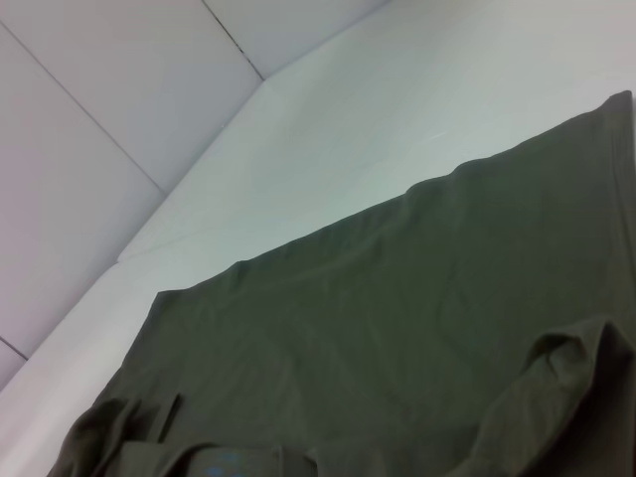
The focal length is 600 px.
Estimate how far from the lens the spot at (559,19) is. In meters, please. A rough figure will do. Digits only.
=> 0.60
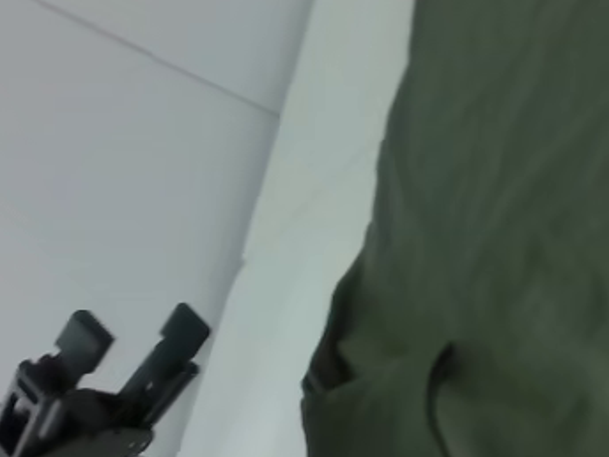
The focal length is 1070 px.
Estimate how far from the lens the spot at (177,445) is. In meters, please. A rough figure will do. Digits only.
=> 0.97
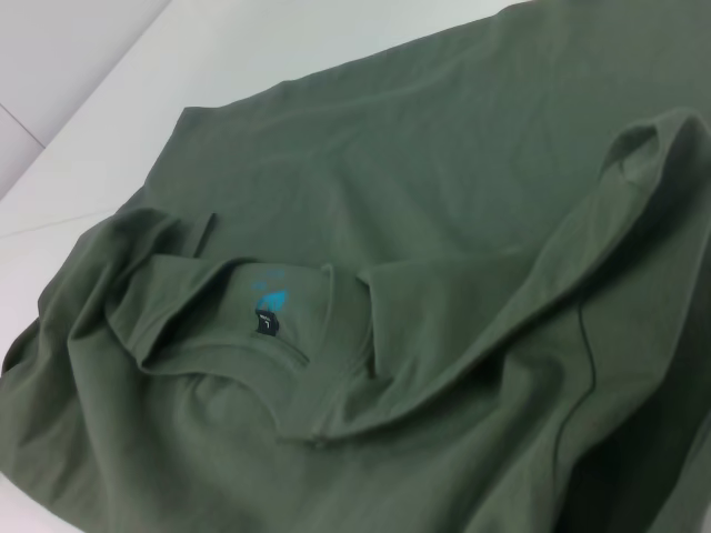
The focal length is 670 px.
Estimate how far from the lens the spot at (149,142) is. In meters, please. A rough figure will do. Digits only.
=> 0.74
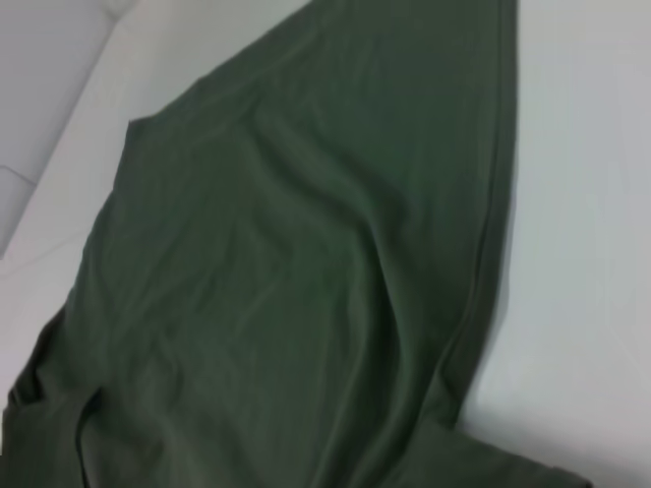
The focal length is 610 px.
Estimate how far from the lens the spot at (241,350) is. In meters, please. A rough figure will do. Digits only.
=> 0.40
